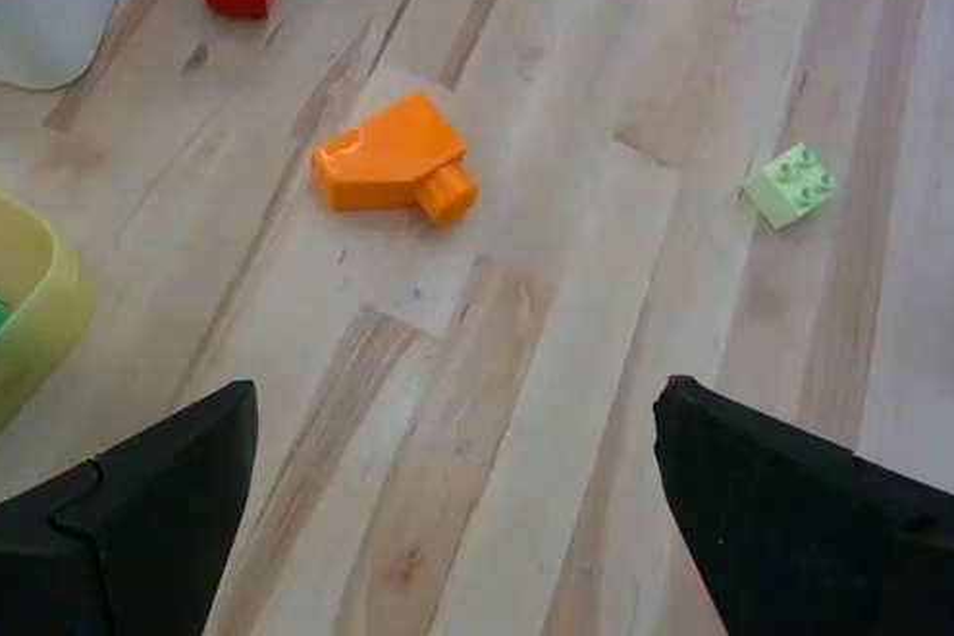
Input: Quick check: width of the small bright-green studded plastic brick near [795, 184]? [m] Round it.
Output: 0.04
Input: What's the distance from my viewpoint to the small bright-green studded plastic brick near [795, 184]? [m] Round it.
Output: 0.32
